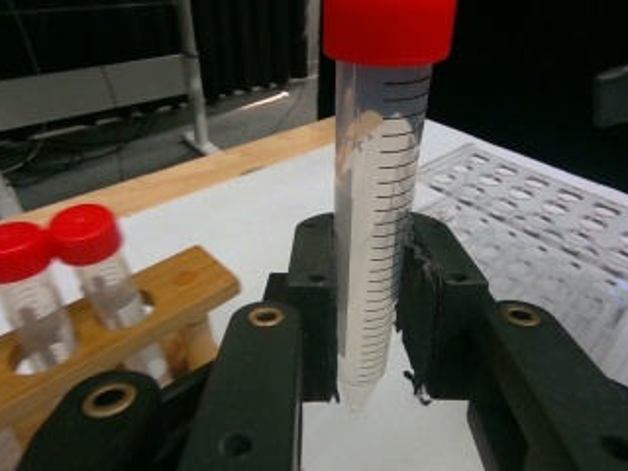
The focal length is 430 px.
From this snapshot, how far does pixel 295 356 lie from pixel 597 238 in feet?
0.85

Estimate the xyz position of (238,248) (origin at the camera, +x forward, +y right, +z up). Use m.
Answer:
(0.345, -0.060, -0.010)

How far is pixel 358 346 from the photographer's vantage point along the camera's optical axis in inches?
3.86

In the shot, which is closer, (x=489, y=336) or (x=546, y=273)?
(x=489, y=336)

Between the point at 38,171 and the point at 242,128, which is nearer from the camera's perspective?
the point at 38,171

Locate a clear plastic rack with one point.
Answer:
(550, 236)

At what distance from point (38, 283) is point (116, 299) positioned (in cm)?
2.7

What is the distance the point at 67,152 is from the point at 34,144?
6.15 inches

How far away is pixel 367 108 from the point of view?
6.6cm

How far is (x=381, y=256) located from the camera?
8.2 centimetres

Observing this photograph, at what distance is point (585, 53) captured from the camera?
810mm

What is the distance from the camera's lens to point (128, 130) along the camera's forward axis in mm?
1998

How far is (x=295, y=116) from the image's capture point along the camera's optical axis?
2.18 metres

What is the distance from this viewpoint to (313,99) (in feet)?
7.86

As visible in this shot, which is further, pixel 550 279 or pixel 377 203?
pixel 550 279

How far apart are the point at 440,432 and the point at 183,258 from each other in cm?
16.0

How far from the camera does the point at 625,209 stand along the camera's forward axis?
275mm

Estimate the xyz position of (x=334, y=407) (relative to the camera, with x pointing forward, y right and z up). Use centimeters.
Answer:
(23.3, 1.2, -9.4)
